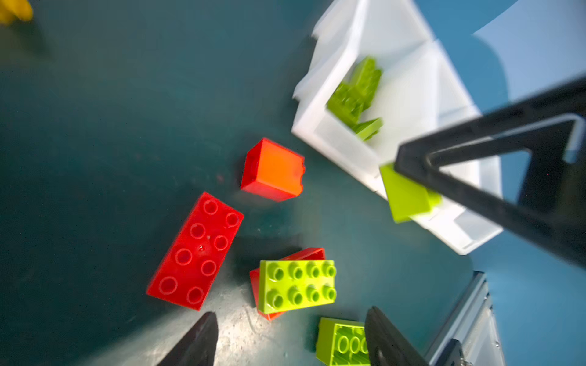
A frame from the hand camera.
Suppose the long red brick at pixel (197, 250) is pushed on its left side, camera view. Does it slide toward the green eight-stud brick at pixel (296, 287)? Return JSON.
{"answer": "yes"}
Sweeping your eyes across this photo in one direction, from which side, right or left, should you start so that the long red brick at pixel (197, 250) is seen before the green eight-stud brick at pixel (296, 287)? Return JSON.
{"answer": "left"}
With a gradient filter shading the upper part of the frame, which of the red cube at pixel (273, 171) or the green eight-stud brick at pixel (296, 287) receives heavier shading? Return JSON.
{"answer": "the red cube"}
